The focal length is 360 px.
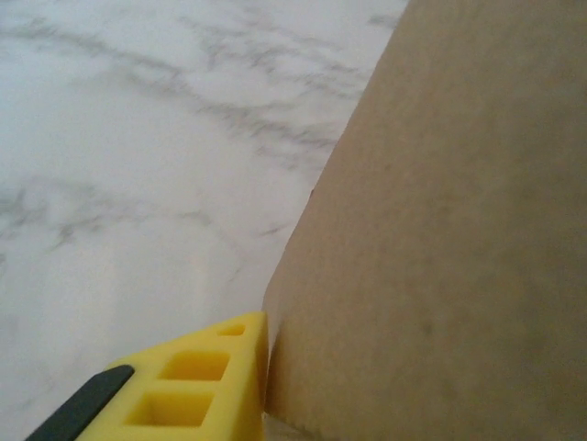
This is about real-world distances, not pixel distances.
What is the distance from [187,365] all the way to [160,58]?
0.230 meters

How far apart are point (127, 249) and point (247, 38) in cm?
17.9

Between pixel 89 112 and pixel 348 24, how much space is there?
0.209 metres

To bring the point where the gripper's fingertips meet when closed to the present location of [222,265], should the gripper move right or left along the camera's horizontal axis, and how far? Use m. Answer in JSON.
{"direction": "left", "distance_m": 0.037}

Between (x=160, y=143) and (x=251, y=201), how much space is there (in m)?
0.065

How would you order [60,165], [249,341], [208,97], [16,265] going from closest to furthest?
[249,341]
[16,265]
[60,165]
[208,97]

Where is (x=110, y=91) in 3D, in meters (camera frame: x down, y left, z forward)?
(-0.080, 0.114, 0.224)

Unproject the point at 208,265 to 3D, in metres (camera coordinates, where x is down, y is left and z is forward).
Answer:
(0.024, 0.043, 0.186)

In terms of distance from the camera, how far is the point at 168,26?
10.13 inches

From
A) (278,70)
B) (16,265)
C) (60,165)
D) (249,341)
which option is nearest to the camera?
(249,341)

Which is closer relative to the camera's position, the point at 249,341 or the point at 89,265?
the point at 249,341

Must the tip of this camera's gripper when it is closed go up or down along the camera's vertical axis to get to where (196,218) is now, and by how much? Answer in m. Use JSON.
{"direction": "up", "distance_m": 0.030}

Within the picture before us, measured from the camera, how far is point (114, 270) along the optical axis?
0.580 feet

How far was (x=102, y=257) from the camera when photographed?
0.179m

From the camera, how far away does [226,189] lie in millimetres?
207

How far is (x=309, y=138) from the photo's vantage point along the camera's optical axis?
0.234 meters

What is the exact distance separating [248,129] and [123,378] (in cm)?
18.8

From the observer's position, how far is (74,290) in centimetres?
16.9

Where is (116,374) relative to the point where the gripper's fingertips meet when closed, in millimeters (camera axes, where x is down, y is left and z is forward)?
(-3, 31, -34)

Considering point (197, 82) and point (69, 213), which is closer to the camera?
point (69, 213)

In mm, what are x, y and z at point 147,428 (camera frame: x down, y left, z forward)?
(29, 20, 49)

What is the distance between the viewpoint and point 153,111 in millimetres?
223

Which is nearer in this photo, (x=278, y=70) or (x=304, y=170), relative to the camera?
(x=304, y=170)

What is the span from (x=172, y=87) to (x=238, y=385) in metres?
0.218

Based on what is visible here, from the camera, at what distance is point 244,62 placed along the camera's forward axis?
0.254 metres

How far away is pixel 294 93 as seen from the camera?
0.820 feet

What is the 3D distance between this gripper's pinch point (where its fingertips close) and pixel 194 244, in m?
0.109
